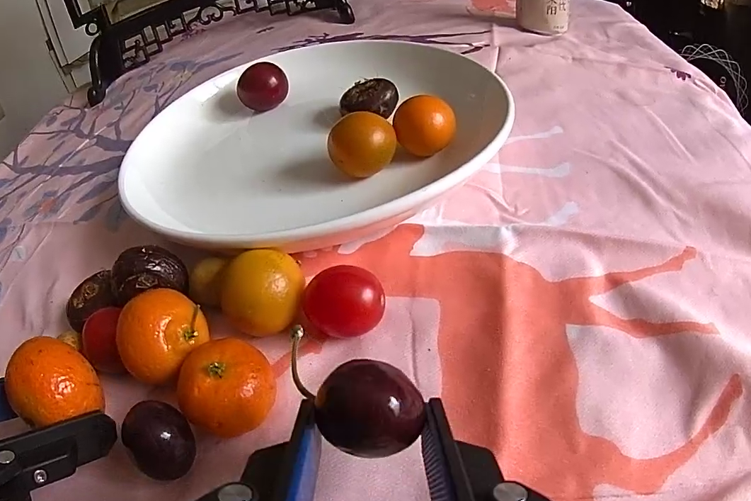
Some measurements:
Suppose someone at the camera is told the dark brown fruit @ <141, 270> is leftward of the red cherry tomato @ <342, 302>. Were they told the truth? Format: JSON
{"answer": "yes"}
Ignoring the half of the frame that the part of the white plate @ <224, 177> is missing from, which half remains to look at, right or left? Format: JSON
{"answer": "left"}
Dragging a cursor across the photo from the right edge to the left edge, which would it pass first, the red cherry tomato @ <342, 302> or the dark round fruit @ <157, 436>? Format: JSON
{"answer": "the red cherry tomato"}
